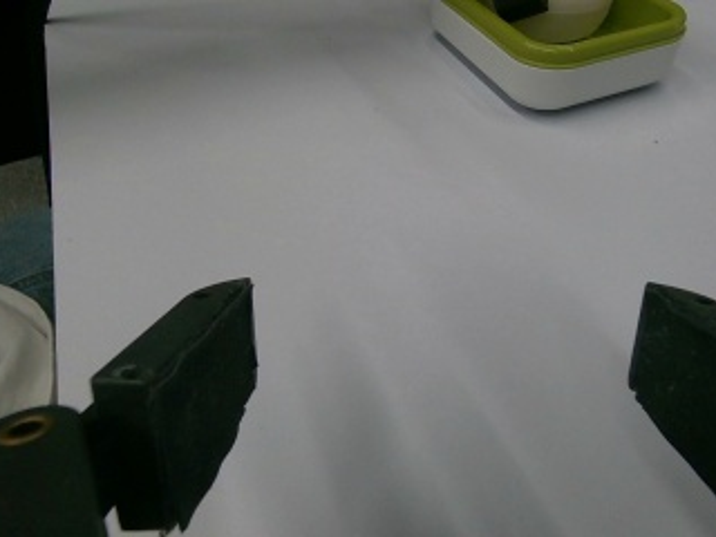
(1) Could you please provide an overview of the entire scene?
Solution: A pale, largely bare surface fills most of the view, with soft shadows falling across it. A white container with a green rim stands near the upper right and holds something pale and rounded with a dark part beside it. Two dark gripper fingers reach in from the lower corners, and some blue and off-white material is visible beyond the left edge of the surface.
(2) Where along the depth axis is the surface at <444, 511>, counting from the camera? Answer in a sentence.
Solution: From the look of it, the surface at <444, 511> is 12.8 centimeters from the camera.
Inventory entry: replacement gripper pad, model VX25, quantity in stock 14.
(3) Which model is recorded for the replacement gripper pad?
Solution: The recorded model is VX25.
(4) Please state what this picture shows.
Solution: The picture shows a mostly empty white surface between two dark gripper fingers, with part of a green and white container at the upper right.
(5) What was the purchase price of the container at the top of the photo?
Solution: The photo cannot show that.
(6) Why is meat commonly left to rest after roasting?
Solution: Resting helps the meat retain its juices when it is carved.
